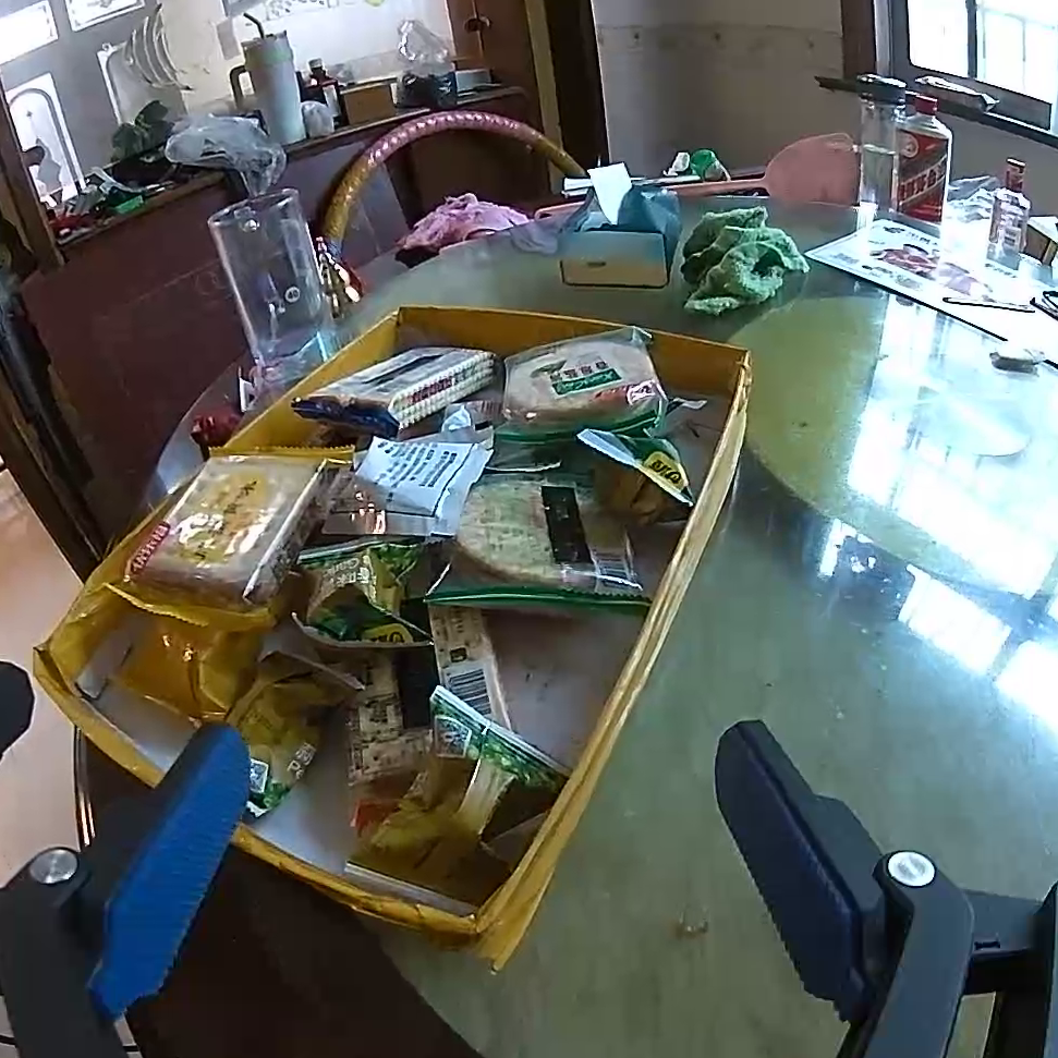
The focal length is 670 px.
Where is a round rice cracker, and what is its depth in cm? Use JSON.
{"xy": [572, 384], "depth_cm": 31.6}
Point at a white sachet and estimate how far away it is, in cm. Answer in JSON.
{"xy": [420, 473], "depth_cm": 27.0}
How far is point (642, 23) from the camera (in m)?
1.461
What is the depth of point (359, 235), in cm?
131.0
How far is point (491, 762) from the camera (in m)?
0.185
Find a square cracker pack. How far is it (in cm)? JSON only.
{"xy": [235, 525], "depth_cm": 26.0}
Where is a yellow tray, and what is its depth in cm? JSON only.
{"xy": [714, 476], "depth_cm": 26.5}
